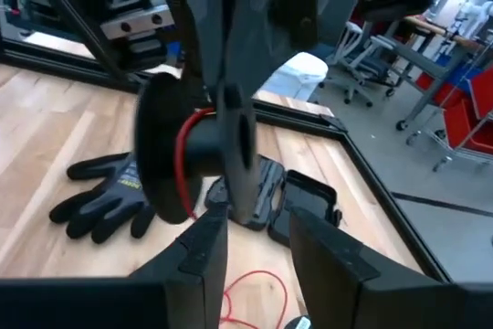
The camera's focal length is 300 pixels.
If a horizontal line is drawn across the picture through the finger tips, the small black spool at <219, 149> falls above it.
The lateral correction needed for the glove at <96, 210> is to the left.
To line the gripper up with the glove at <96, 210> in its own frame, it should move 16.1 cm to the left and 10.4 cm down.
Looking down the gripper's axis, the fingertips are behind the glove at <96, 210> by 19.1 cm.
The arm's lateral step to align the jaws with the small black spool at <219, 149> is 1.5 cm to the left.
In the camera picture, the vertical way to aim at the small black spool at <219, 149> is up.
